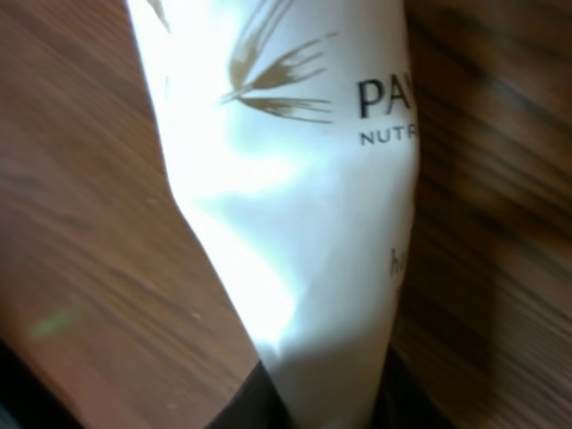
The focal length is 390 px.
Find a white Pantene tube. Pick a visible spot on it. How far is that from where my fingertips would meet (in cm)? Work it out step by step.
Where the fingertips would meet: pixel (330, 354), depth ≈ 9.5 cm
White Pantene tube: pixel (278, 73), depth ≈ 6.2 cm
Ahead = object depth - fingertip depth = 6.2 - 9.5 = -3.3 cm
Right of the fingertips ≈ -0.8 cm
Down from the fingertips ≈ -5.7 cm
Straight-line distance = √(ahead² + right² + down²) = √((-3.3)² + (-0.8)² + (-5.7)²) = 6.6 cm
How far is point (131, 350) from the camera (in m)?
0.231
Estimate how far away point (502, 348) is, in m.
0.121
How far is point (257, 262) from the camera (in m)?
0.067
